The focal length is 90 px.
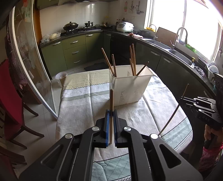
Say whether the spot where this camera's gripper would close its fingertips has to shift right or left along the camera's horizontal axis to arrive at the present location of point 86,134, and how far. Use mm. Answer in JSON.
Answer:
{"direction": "left", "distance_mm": 22}

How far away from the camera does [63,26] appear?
1267 mm

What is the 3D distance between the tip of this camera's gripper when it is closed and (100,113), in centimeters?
21.2

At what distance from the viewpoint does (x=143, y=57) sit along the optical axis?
3.384 feet

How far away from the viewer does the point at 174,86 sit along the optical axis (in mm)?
794

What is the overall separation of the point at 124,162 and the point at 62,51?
68.07 inches

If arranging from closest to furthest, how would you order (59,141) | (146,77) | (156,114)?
(59,141)
(146,77)
(156,114)

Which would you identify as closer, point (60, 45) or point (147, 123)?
point (147, 123)

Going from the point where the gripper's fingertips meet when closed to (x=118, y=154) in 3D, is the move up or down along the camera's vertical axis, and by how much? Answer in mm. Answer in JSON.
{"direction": "down", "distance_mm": 174}

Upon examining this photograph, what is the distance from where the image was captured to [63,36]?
115.8 cm

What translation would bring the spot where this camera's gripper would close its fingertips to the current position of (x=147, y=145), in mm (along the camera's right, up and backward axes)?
(35, -16, 67)

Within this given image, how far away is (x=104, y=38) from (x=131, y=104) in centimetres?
166.7

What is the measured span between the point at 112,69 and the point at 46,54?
153.4 centimetres

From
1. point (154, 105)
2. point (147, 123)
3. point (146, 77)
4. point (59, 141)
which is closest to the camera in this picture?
point (59, 141)

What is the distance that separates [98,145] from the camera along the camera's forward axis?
0.219ft

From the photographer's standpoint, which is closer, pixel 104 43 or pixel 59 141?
pixel 59 141

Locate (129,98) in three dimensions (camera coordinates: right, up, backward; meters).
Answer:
(0.076, -0.029, -0.336)

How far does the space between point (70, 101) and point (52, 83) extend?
1.472m

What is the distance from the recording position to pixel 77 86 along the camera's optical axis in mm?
425

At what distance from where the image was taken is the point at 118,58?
1.509m

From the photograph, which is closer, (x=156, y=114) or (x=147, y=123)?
(x=147, y=123)

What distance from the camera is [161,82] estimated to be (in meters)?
0.480

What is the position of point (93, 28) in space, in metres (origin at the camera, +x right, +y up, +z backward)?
(-0.383, 1.403, -1.495)

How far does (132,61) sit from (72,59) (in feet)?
5.324

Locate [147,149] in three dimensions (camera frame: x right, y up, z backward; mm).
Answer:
(35, -55, -62)

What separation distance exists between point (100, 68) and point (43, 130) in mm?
1582

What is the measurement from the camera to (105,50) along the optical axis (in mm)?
1737
